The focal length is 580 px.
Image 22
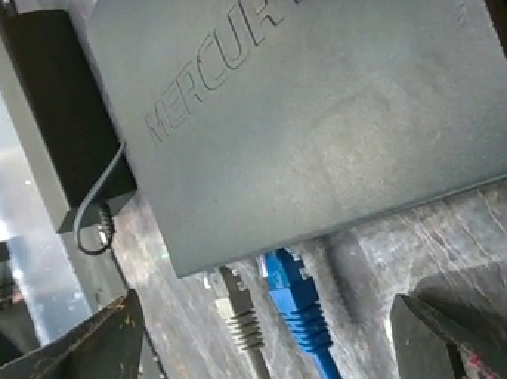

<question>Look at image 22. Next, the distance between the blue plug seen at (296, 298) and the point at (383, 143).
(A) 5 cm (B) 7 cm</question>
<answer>B</answer>
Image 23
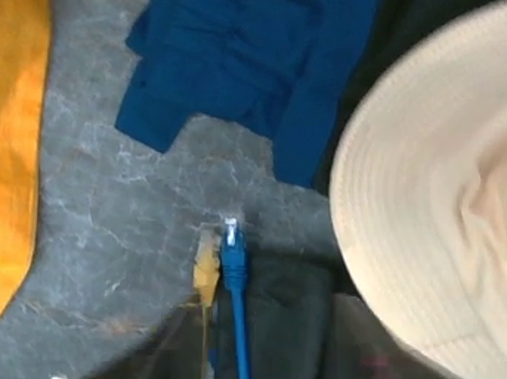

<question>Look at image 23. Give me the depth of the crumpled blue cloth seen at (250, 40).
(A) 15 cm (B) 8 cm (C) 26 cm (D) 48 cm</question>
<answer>C</answer>
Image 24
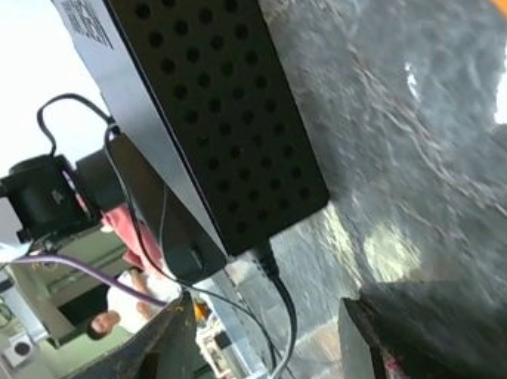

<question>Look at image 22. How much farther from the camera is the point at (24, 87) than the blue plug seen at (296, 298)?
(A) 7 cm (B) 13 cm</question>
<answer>B</answer>
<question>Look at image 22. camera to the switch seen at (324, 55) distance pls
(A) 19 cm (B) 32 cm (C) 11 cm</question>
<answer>C</answer>
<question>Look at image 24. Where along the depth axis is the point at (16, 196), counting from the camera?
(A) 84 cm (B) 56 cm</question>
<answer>B</answer>
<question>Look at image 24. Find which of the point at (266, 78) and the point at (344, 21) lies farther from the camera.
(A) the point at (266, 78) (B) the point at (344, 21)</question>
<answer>A</answer>
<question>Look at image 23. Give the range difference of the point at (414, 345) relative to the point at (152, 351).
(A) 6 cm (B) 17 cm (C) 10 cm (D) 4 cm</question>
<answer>B</answer>
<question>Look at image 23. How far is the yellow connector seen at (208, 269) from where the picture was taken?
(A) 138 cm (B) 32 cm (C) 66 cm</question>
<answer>B</answer>
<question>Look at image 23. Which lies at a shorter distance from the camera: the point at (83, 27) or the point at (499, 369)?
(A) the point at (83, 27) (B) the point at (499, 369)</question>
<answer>B</answer>
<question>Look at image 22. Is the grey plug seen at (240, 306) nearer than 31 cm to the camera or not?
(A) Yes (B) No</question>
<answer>A</answer>
